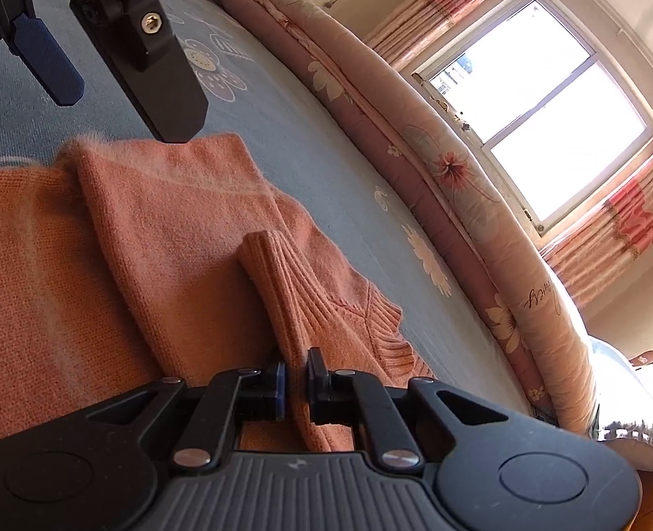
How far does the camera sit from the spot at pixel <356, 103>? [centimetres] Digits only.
79.4

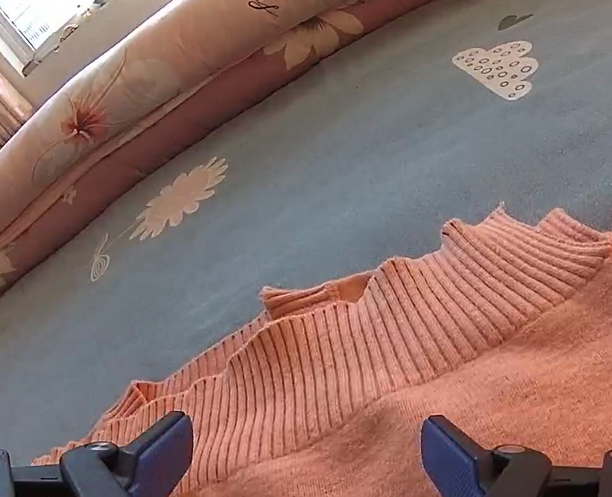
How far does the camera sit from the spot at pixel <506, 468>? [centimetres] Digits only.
8.3

